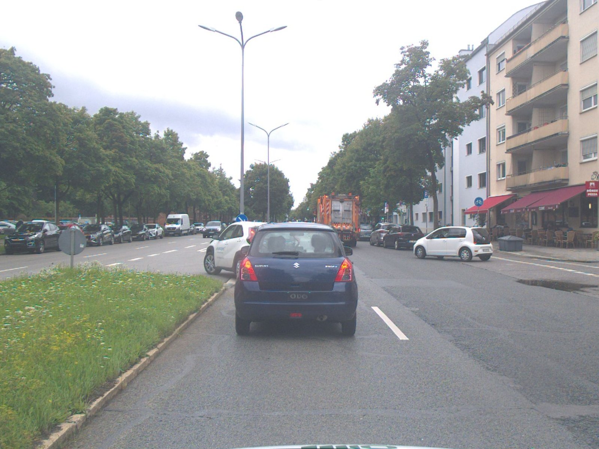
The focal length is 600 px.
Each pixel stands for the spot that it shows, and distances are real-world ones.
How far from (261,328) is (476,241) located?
18973mm

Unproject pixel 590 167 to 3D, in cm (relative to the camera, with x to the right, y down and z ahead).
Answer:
(1633, -307, 3346)

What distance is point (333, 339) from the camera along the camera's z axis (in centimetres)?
793

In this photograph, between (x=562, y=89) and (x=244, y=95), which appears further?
(x=562, y=89)

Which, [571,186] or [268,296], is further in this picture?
[571,186]

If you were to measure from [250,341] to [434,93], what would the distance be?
33.2 metres

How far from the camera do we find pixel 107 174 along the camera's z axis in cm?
4508

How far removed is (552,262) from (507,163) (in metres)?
23.2

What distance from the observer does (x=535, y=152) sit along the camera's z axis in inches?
1595

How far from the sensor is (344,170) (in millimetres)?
62928

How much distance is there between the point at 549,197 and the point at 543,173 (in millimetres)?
3518

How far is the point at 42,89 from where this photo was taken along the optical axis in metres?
35.5

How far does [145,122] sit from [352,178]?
853 inches

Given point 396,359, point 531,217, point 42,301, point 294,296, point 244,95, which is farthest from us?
point 531,217

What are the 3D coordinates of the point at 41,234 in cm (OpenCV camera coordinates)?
(-1403, 53, 3330)

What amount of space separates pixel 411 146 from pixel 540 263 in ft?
44.0

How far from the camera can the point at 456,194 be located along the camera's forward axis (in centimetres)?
6062

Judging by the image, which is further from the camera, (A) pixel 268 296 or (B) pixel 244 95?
(B) pixel 244 95

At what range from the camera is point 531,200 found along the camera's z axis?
125 feet

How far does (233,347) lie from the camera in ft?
24.6

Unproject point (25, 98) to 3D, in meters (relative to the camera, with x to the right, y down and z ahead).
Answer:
(-16.36, -7.16, 36.53)

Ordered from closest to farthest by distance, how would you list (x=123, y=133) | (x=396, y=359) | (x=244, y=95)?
(x=396, y=359)
(x=244, y=95)
(x=123, y=133)

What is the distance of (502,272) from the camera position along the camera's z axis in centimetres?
2007
